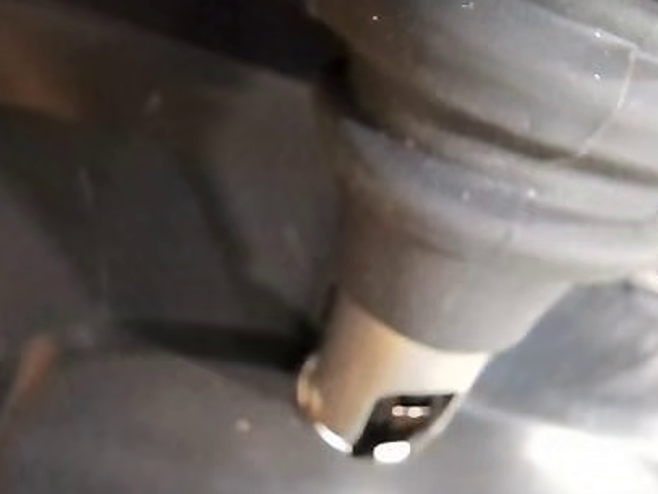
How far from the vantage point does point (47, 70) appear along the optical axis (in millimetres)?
93

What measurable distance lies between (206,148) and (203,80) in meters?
0.013

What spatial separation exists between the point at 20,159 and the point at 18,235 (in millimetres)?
16

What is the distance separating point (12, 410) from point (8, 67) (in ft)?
0.226

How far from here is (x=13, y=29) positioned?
91 millimetres

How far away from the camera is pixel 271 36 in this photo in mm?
90

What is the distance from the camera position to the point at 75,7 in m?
0.090

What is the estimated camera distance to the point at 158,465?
9.9 cm

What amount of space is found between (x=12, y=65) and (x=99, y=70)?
17 mm

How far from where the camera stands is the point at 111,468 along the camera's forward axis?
97 mm

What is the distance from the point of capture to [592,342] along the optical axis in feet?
0.380

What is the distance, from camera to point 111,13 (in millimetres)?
90

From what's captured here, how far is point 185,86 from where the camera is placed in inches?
3.79

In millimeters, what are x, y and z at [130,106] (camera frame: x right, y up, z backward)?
(-40, 29, -97)

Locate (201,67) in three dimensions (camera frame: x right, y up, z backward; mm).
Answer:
(-25, 36, -95)

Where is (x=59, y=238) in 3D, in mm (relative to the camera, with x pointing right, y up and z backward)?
(-58, 2, -101)
